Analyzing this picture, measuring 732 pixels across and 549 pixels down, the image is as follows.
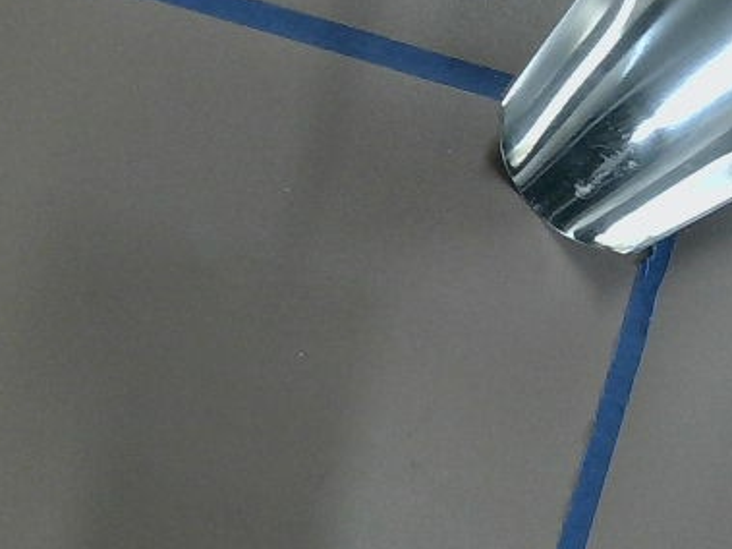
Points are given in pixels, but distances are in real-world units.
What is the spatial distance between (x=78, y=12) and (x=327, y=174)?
104 millimetres

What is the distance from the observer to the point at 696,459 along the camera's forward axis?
316 mm

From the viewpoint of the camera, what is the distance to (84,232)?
33.1 centimetres

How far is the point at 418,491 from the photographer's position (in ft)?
1.065

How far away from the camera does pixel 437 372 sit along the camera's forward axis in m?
0.323

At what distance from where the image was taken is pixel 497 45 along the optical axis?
31.7cm

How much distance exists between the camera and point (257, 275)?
1.072 feet

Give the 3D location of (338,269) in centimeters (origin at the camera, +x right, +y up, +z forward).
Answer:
(-0.9, 0.2, 32.4)

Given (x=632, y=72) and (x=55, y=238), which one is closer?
(x=632, y=72)

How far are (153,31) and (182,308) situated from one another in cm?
9.8

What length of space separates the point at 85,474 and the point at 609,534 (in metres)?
0.191

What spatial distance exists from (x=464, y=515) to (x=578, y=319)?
0.083 m

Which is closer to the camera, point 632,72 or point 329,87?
point 632,72

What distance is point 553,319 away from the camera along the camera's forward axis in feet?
1.046

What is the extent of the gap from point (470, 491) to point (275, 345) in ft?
0.291

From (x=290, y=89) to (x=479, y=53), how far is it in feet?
0.226

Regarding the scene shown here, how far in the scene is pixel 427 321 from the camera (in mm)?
322

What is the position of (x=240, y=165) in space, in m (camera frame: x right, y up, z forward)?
(-0.044, 0.039, 0.326)

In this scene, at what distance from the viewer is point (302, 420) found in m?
0.327

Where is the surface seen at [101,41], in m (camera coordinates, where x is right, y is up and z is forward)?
(-0.092, 0.082, 0.328)

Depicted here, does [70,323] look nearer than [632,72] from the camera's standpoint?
No
